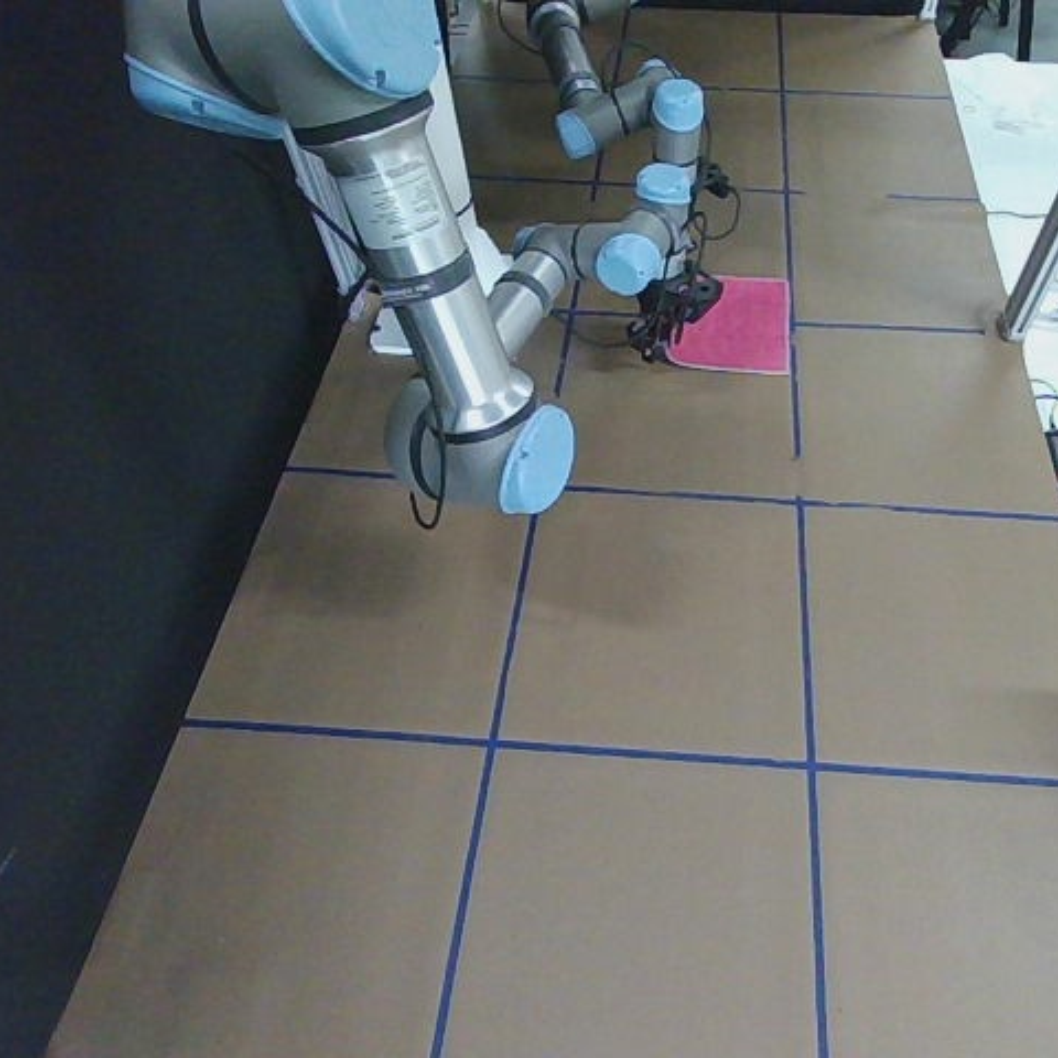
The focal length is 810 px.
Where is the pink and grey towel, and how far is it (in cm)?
(746, 327), 144.8 cm
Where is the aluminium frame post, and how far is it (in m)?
(1054, 241), 1.263 m
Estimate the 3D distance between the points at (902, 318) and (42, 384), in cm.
128.1
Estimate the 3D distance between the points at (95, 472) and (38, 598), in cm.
16.0
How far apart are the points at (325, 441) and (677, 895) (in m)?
0.867
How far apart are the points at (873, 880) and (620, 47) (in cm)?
200.0
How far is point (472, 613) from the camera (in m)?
1.124
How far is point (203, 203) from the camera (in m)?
1.124
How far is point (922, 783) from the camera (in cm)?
99.2
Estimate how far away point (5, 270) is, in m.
0.783
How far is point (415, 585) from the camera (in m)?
1.150
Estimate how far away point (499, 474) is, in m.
0.827
